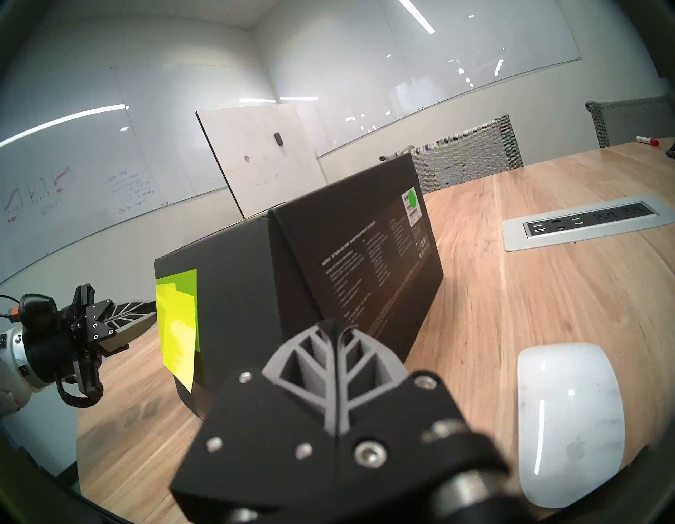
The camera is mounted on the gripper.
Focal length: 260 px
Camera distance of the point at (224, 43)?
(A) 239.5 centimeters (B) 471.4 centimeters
(A) 239.5 centimeters
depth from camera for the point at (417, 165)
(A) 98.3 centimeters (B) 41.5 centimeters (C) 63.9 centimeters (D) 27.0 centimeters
(A) 98.3 centimeters
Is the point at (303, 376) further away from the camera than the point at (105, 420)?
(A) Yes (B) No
(B) No
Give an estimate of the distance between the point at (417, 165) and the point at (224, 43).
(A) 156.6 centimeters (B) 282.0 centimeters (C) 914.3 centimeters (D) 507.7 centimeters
(B) 282.0 centimeters
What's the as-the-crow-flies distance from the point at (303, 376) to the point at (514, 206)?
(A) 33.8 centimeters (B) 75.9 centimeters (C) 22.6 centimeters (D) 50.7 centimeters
(D) 50.7 centimeters
